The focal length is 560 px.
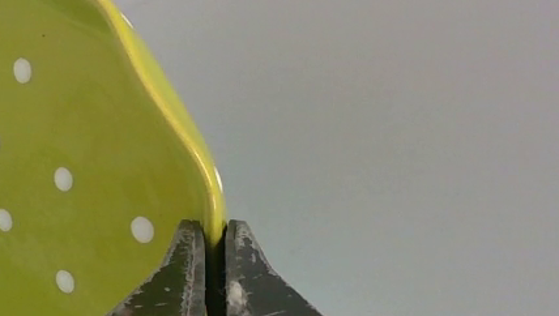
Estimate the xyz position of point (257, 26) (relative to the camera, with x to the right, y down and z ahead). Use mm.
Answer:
(-13, -75, 324)

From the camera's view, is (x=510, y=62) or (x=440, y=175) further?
(x=440, y=175)

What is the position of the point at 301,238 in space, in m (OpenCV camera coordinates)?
(0.013, 0.052, 0.364)

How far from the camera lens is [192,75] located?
1.166 ft

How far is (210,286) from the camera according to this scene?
95 millimetres

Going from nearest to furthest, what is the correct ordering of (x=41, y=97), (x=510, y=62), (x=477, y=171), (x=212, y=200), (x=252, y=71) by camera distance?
(x=212, y=200), (x=41, y=97), (x=510, y=62), (x=477, y=171), (x=252, y=71)

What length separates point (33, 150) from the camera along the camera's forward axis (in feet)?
0.57

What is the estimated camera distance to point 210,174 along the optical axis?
0.13 m

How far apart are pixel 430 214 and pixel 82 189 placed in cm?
20.8

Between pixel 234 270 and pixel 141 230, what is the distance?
67 mm

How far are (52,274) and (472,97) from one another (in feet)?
0.69

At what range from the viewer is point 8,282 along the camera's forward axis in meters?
0.20

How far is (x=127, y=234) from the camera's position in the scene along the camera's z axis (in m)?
0.17

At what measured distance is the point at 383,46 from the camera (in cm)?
29.7

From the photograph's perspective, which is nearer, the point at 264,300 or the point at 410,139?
the point at 264,300

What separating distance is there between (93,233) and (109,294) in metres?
0.02

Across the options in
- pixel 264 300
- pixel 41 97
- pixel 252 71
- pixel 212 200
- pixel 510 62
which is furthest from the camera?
pixel 252 71

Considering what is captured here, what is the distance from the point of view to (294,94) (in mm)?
330

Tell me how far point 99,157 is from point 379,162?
0.19 m

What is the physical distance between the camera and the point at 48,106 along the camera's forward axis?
0.17 m

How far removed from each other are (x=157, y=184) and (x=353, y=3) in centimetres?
18.1

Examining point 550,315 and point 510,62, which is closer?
point 510,62

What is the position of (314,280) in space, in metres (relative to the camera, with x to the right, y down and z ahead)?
(0.022, 0.080, 0.372)
